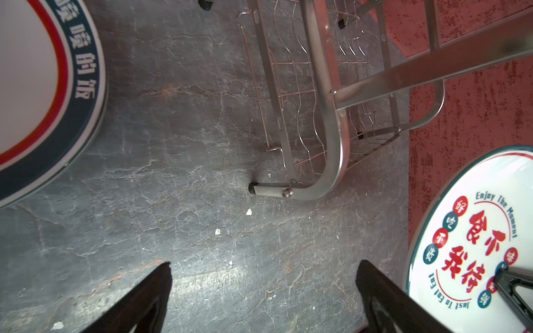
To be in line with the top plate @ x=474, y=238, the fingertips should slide 200 mm right.
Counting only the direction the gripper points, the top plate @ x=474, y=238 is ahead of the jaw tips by 67 mm.
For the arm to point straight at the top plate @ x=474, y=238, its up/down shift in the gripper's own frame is 51 mm down.
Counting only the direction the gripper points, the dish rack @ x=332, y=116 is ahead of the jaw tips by 67 mm.
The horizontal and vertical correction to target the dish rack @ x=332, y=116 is 46 mm right and 58 mm up.
